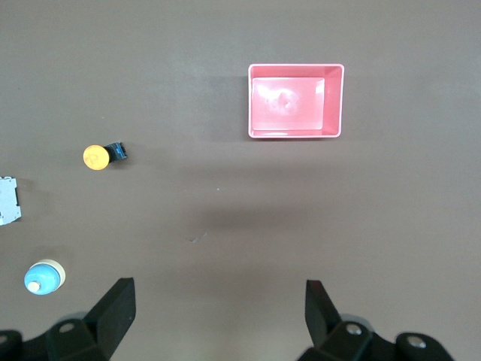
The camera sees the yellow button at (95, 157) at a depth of 17 in.
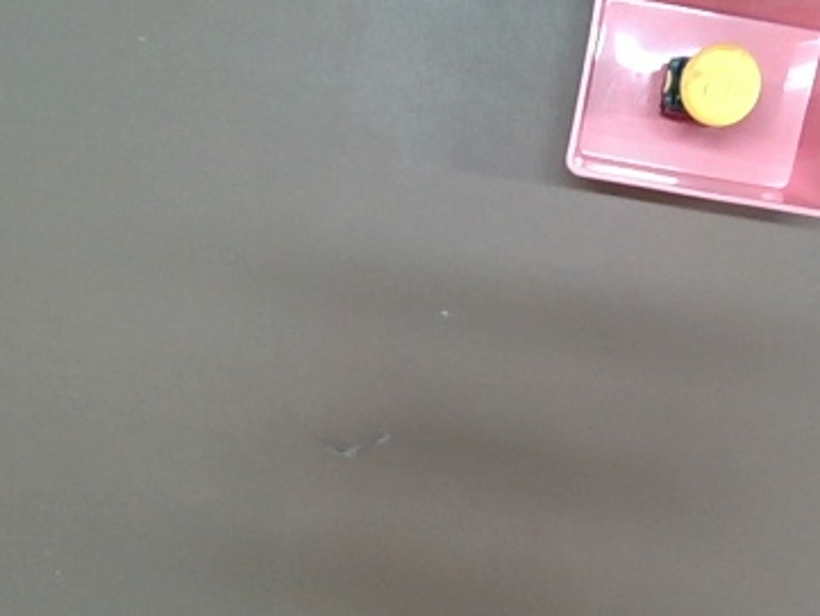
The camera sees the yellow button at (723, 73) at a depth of 17 in.
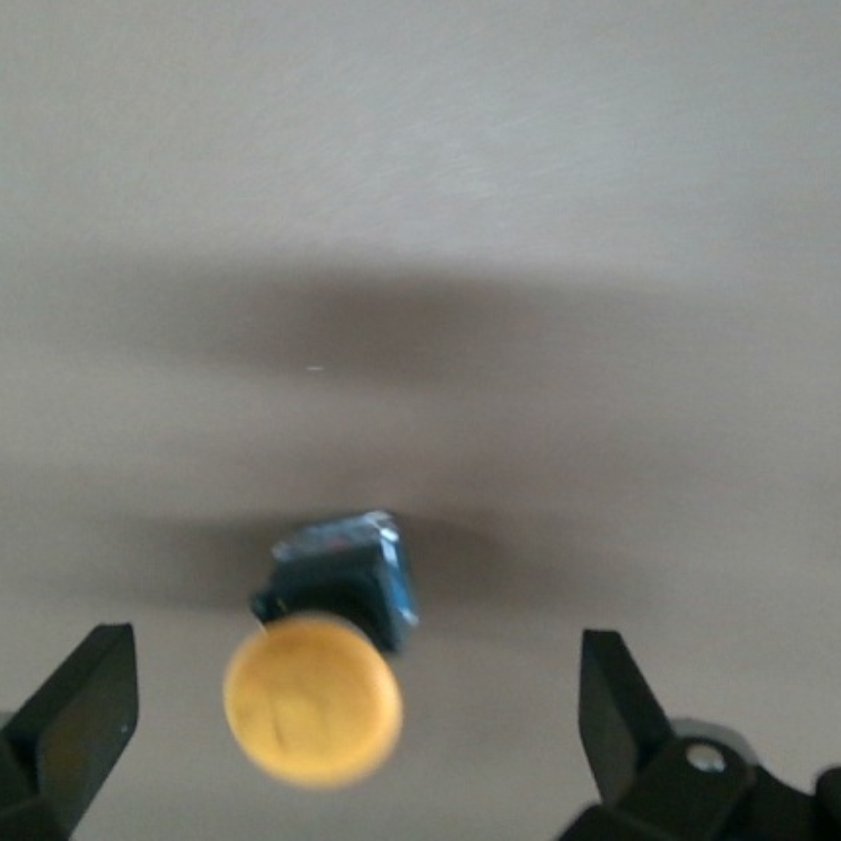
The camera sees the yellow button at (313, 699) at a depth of 6 in.
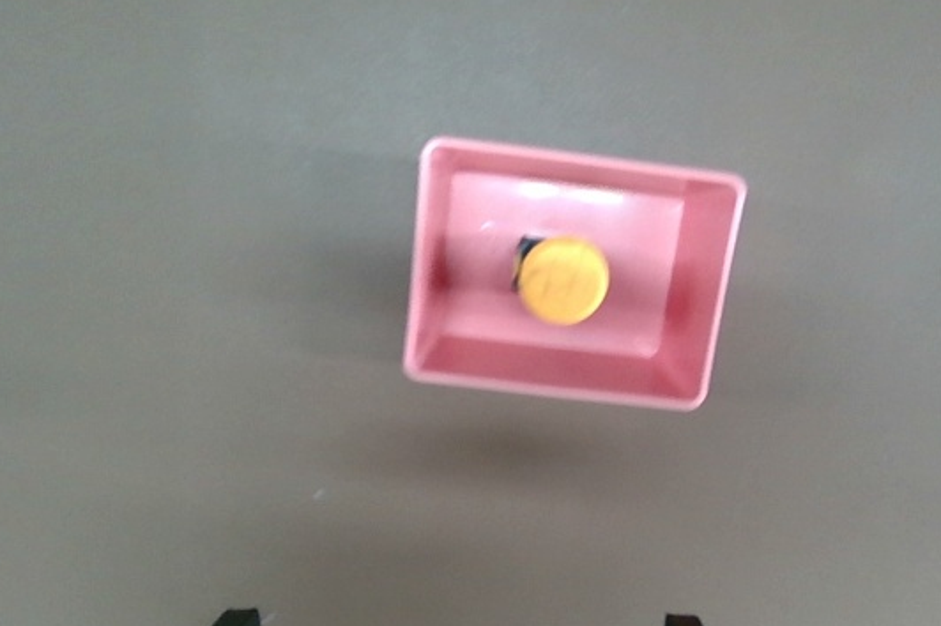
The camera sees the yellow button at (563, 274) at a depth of 12 in.
